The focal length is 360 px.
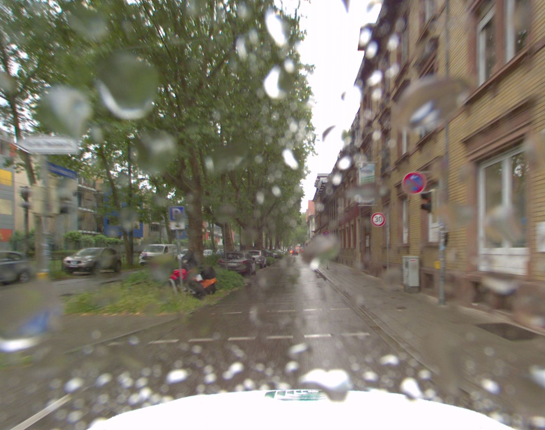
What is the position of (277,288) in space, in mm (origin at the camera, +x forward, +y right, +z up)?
(14887, 261, -3053)

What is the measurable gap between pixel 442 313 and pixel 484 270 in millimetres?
1411

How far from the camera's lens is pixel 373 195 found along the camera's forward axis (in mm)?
18514

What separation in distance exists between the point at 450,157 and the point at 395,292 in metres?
4.88

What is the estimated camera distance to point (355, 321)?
7.83 metres

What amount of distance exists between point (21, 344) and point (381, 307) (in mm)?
7757

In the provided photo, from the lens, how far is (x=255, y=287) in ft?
51.2

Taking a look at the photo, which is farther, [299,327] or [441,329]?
[299,327]

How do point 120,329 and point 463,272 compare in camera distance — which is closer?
point 120,329

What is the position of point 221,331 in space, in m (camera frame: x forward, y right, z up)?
(7.24, -1.02, -2.34)

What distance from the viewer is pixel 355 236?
83.6 feet

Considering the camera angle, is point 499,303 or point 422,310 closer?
point 499,303

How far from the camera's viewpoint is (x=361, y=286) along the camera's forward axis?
1476 cm

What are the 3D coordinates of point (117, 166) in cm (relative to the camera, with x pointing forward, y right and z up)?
(849, -343, 102)

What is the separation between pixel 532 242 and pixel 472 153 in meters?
2.92

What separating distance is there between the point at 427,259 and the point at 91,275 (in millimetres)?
9459

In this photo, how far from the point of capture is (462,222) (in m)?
8.92

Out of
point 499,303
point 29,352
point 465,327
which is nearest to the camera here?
point 29,352

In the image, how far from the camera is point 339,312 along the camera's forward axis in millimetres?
9036

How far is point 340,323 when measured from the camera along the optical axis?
7691 mm

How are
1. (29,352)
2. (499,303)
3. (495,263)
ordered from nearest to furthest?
(29,352) → (499,303) → (495,263)

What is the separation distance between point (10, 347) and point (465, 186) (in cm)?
970

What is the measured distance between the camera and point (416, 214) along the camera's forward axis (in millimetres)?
12469
